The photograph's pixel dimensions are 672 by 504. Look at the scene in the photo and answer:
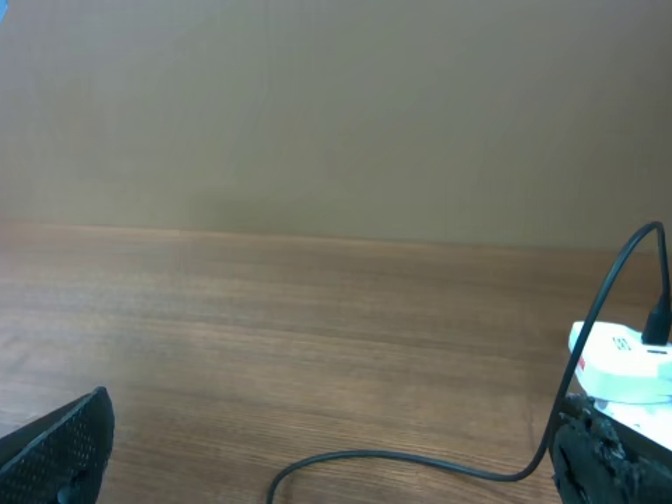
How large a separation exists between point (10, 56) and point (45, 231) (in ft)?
0.845

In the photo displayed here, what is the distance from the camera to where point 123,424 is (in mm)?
344

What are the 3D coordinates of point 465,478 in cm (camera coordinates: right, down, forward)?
(8.5, 14.8, 29.7)

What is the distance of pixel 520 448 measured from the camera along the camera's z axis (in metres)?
0.317

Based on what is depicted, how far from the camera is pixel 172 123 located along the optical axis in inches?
24.91

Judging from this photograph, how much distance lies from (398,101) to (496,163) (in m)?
0.148

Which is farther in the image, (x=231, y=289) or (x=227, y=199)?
(x=227, y=199)

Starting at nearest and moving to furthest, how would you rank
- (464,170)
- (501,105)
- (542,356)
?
(542,356) < (501,105) < (464,170)

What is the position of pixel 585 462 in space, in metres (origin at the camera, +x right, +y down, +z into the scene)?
(0.045, 0.038, 0.082)

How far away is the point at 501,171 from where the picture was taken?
58.2 centimetres

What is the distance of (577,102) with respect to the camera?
53.2 cm

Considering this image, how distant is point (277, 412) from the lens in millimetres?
354

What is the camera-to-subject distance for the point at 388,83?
56.0 centimetres

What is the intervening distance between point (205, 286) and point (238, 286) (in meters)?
0.041

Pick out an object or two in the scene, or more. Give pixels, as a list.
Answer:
- cable (584, 336)

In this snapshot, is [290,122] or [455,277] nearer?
[455,277]

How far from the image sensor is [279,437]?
33.0cm

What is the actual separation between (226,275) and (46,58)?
0.406 m
